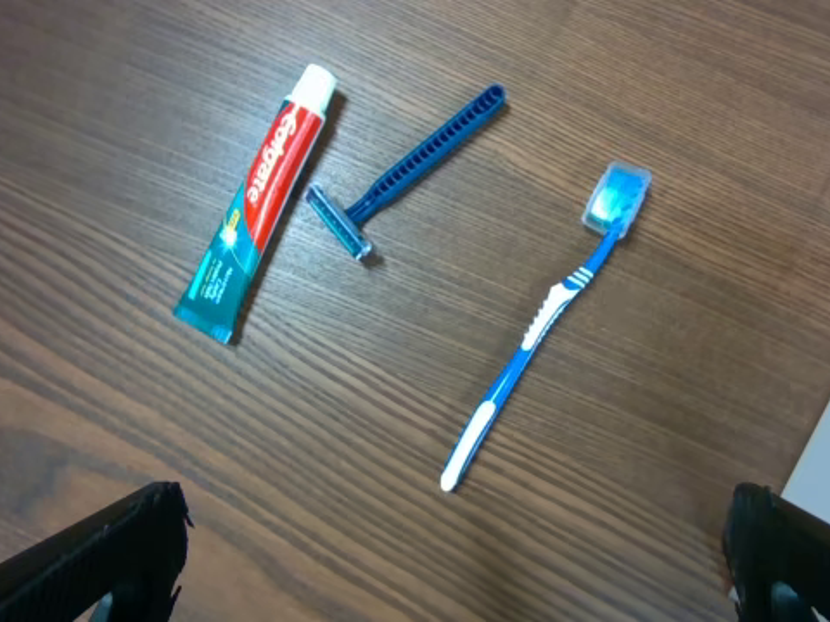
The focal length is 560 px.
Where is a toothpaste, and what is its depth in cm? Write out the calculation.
Pixel: (210, 303)
Opposite edges: (200, 328), (333, 76)
Apparent span = √((333 - 200)² + (328 - 76)²) = 285 px
True span ≈ 14.3 cm
Distance from the camera = focal length × true span / apparent span = 560 × 14.3 / 285 = 28.1 cm
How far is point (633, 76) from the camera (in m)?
0.295
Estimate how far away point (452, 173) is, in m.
0.292
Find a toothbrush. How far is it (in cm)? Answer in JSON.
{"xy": [621, 189], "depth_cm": 27.8}
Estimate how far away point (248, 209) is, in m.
0.276
